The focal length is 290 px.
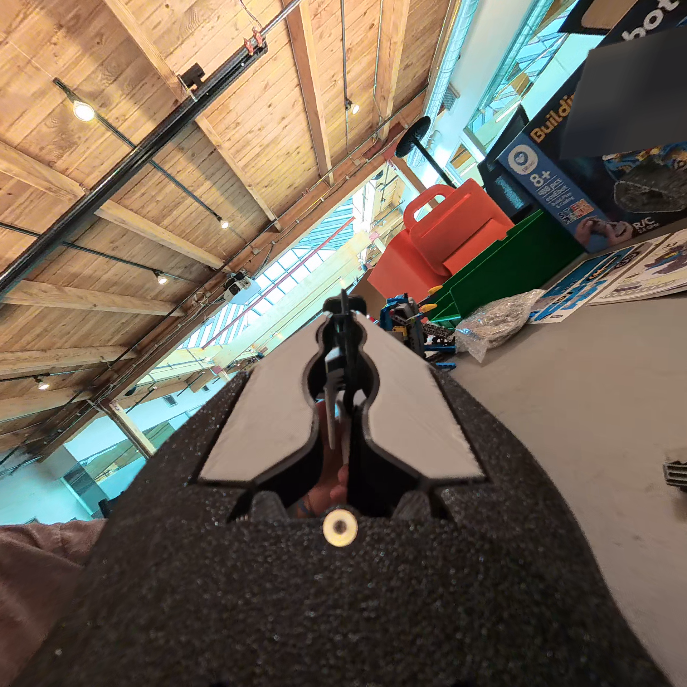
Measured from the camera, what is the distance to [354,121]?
458.0cm

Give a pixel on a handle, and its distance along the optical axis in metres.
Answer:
(432, 192), 0.767 metres

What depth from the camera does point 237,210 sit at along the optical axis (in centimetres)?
437.4

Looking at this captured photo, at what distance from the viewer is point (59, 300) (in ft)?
10.438

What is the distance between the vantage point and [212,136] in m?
2.845

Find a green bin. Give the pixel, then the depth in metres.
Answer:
(502, 271), 0.513 metres

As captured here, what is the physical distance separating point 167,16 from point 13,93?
3.858 feet

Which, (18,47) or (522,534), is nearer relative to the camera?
(522,534)

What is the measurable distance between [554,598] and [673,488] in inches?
6.21

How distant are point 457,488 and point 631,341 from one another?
28.3 cm

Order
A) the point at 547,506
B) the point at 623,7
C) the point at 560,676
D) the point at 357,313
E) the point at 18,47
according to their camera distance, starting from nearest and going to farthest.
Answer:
the point at 560,676
the point at 547,506
the point at 357,313
the point at 623,7
the point at 18,47

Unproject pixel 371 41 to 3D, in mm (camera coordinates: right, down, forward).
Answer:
(347, -3736, 3564)

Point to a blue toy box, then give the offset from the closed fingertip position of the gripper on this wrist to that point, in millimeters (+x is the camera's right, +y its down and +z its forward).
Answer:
(580, 178), offset (336, -218, 255)

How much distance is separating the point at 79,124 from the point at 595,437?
354.3cm

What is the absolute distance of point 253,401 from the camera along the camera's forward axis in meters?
0.083

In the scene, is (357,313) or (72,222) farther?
(72,222)

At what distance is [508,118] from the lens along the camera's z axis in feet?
15.707

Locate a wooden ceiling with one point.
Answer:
[149,172]

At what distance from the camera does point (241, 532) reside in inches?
2.00

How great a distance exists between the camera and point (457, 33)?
3423mm

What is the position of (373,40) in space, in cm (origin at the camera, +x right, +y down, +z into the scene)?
(36.6, -376.1, 357.5)

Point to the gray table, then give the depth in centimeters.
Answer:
[557, 409], 23.4 centimeters
